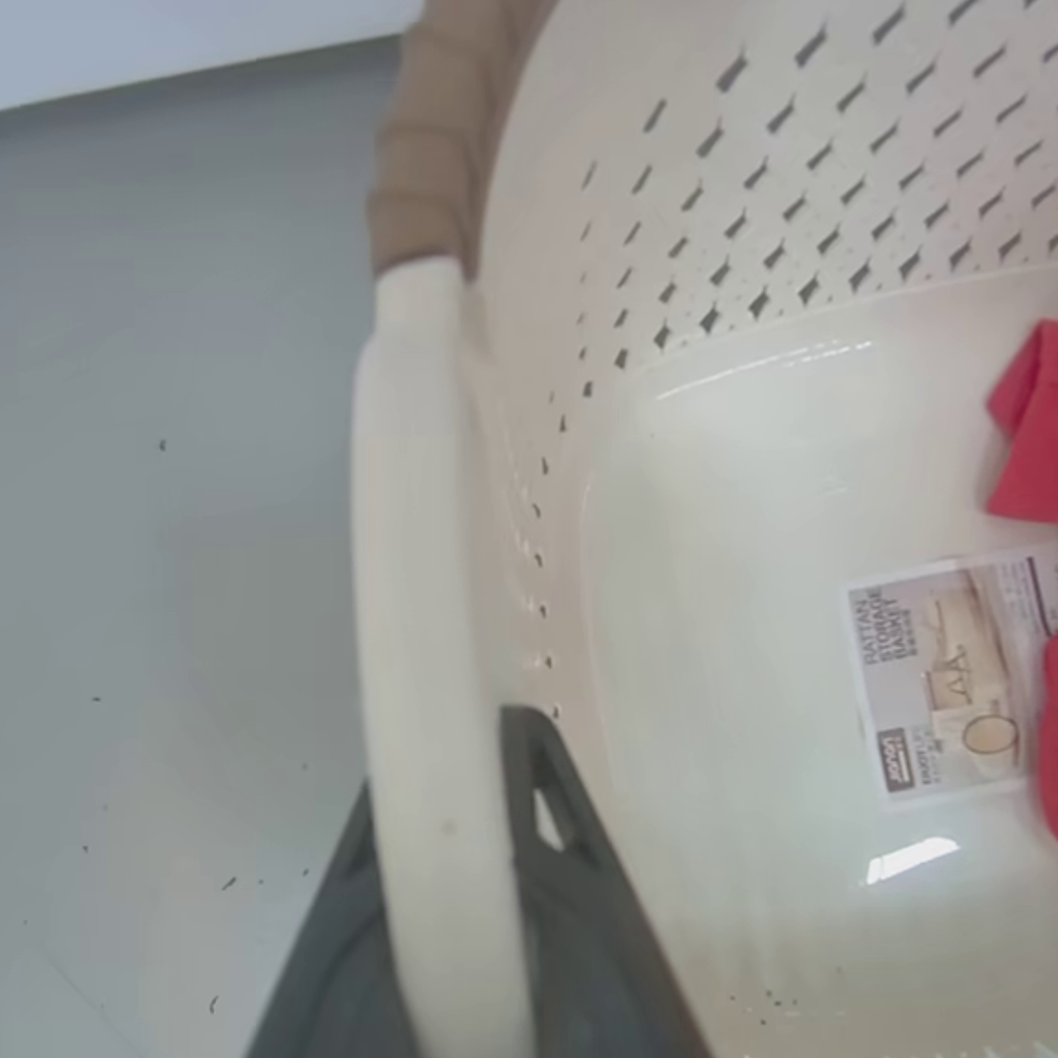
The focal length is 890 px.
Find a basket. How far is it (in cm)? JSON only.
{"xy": [758, 177], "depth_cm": 15.9}
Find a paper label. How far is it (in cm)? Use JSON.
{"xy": [955, 620], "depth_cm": 21.8}
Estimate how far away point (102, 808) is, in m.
0.221
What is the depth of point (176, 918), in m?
0.220
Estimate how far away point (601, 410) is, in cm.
21.2
